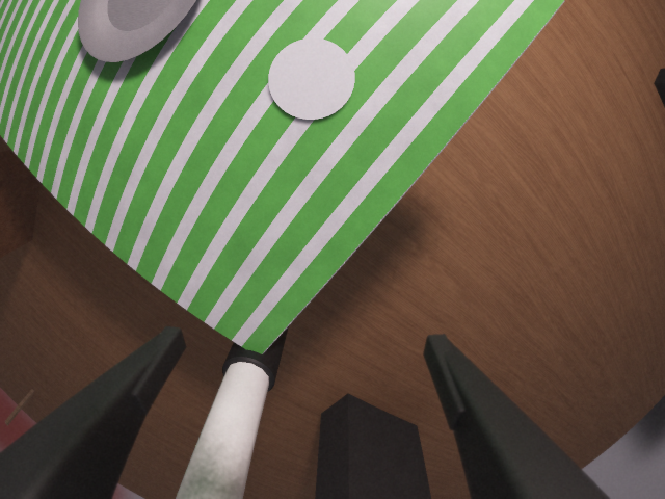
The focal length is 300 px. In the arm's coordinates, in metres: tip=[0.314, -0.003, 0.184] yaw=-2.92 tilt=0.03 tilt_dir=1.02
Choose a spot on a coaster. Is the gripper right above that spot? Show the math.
Coaster: at (311, 78)
Spot straight below the gripper: (330, 186)
Gap right in the image ≈ -0.023 m
Gap up in the image ≈ 0.127 m
Image right, in the arm's axes = (cos(yaw), sin(yaw)) = (cos(-2.92), sin(-2.92)) = (-0.976, -0.220)
Image up, in the arm's axes = (-sin(yaw), cos(yaw)) = (0.220, -0.976)
Move = gap right * image right + gap up * image up = -0.023 * (-0.976, -0.220) + 0.127 * (0.220, -0.976) = (0.050, -0.119) m
Target = tip + move = (0.314, -0.003) + (0.050, -0.119) = (0.364, -0.122) m
Length of the move = sqrt(0.050^2 + (-0.119)^2) = 0.129 m
Lined up (within 0.02 m)? 0.129 >= 0.02, so no
